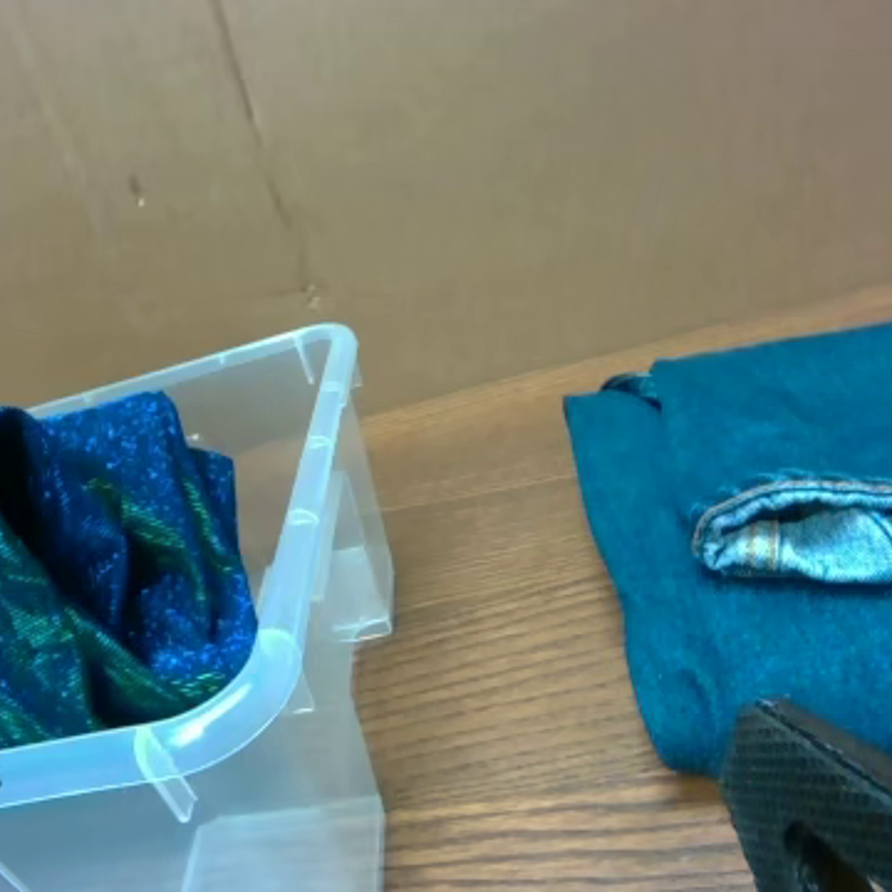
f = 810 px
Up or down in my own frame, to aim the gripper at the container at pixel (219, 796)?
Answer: Down.
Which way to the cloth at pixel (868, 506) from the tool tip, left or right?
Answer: Right.
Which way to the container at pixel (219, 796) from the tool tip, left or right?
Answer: Left.
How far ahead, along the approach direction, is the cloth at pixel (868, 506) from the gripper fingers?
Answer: About 17 centimeters.
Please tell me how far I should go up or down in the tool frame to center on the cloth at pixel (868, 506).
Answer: 6 centimeters down.
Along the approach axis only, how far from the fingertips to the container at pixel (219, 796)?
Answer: About 7 centimeters.
